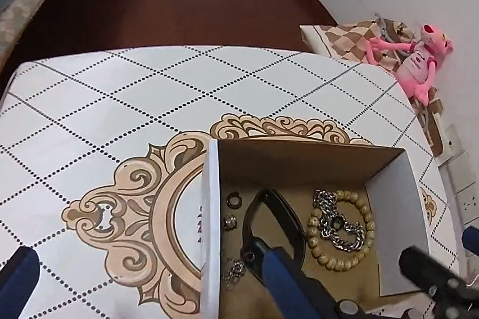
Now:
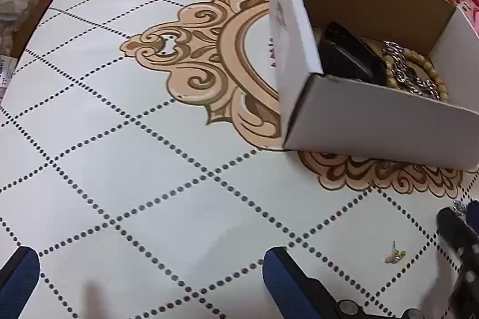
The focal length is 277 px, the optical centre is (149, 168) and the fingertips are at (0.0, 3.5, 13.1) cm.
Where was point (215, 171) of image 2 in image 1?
out of view
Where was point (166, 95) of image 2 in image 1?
[105, 275]
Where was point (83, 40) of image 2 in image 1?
[27, 198]
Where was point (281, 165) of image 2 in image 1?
out of view
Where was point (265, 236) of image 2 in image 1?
out of view
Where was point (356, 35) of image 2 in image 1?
[284, 203]
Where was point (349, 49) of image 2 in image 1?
[275, 214]
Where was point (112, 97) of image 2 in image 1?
[60, 273]
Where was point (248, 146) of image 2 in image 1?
out of view
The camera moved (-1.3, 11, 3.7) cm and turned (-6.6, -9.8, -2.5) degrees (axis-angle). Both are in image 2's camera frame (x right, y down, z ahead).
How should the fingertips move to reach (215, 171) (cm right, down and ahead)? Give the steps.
In image 1: out of view, so can't triangulate
Depth ~ 15.6 cm
Right of the camera = (x - centre x) * depth / focal length = (215 - 149) * 15.6 / 277 = 3.7 cm
Down from the camera = (y - centre y) * depth / focal length = (171 - 168) * 15.6 / 277 = 0.2 cm
From the fingertips = (right, down, depth) - fingertips = (3.7, 0.2, 15.6) - (0.0, 3.5, 13.1) = (3.7, -3.3, 2.5) cm
Would the fingertips close on that exact spot? no
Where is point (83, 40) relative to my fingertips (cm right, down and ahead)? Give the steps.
In image 1: (27, 198)
Lens distortion: too large to triangulate
Depth ~ 22.5 cm
Right of the camera ~ -6.0 cm
Down from the camera ~ -11.6 cm
From the fingertips = (right, down, depth) - fingertips = (-6.0, -11.6, 22.5) - (0.0, 3.5, 13.1) = (-6.0, -15.1, 9.4) cm
Would the fingertips close on that exact spot? no
